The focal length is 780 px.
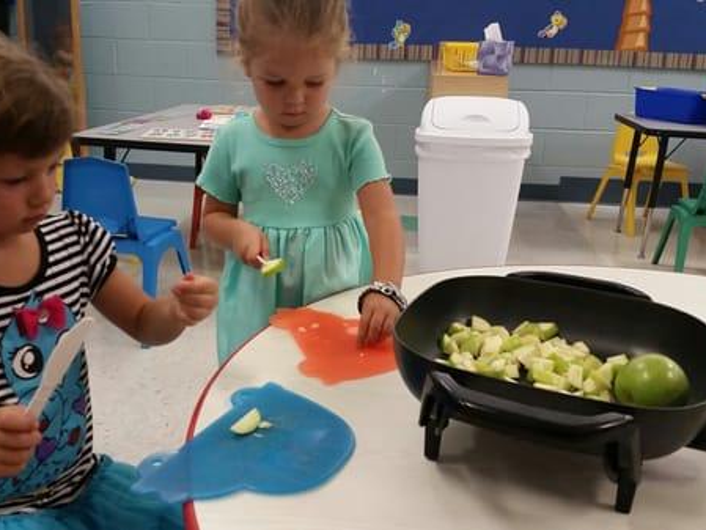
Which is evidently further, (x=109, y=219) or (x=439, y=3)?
(x=439, y=3)

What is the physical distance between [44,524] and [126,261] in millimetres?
2415

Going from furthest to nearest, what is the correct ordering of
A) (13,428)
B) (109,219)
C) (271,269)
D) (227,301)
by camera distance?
(109,219)
(227,301)
(271,269)
(13,428)

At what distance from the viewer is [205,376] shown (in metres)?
2.23

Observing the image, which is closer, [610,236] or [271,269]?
[271,269]

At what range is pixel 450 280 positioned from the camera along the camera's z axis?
85 centimetres

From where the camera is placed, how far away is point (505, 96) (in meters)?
3.87

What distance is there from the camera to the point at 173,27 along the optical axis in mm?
4464

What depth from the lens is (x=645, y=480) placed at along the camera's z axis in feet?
2.17

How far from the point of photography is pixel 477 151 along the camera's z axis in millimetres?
2530

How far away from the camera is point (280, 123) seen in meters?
1.20

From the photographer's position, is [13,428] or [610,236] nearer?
[13,428]

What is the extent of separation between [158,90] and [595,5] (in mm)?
2499

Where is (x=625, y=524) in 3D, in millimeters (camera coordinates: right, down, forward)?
(206, 197, 604)

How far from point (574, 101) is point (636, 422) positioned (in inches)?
162

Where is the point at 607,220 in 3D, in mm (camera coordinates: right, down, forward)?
(1362, -236, 4252)

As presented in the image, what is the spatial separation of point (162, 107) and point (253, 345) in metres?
4.01

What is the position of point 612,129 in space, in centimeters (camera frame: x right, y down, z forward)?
(146, -76, 446)

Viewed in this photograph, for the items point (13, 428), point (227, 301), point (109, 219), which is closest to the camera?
point (13, 428)

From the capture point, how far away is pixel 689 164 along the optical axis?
4.47m

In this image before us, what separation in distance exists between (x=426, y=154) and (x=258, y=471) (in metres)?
2.05

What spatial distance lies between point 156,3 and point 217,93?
0.61m

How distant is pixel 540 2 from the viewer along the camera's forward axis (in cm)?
425
